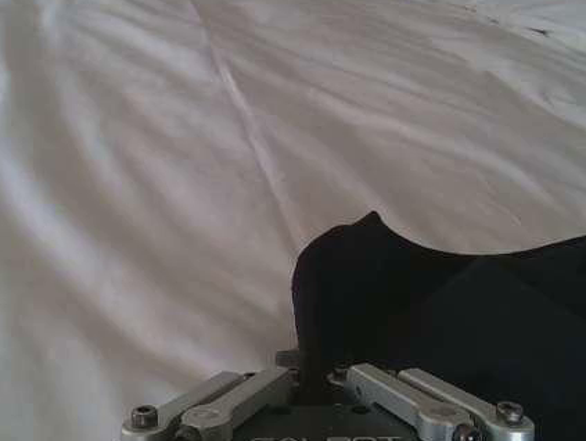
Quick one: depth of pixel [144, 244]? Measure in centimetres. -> 29.4
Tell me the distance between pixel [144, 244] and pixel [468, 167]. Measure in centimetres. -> 28.4
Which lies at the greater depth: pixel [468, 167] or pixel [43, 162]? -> pixel [468, 167]
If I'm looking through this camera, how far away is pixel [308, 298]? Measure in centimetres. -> 20.2
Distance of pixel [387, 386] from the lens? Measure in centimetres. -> 14.5
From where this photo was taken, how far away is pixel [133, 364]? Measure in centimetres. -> 21.6
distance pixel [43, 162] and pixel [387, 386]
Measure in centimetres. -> 30.0
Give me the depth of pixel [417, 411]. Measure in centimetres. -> 12.7
